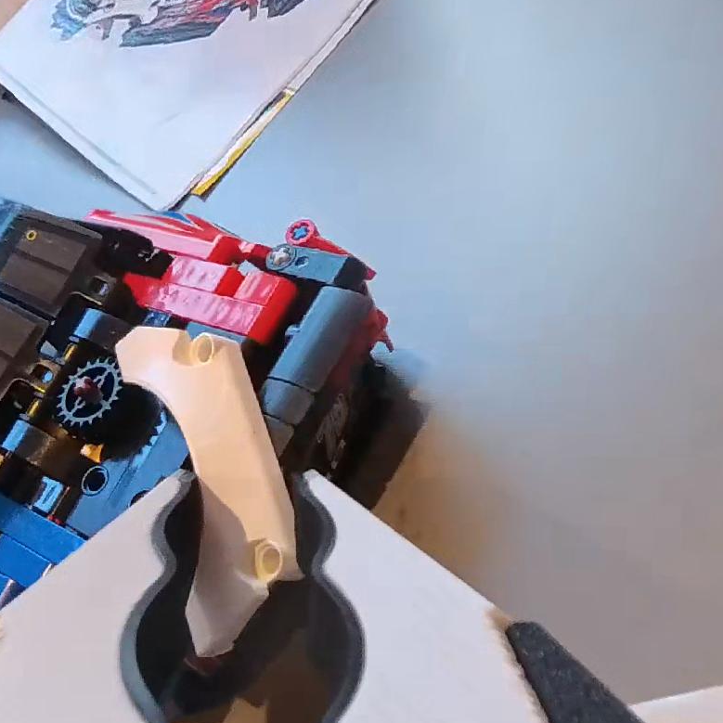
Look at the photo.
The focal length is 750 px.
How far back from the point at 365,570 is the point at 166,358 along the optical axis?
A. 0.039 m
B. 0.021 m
A
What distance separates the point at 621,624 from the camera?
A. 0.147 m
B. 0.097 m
A
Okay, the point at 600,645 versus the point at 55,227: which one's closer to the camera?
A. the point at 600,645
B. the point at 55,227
A
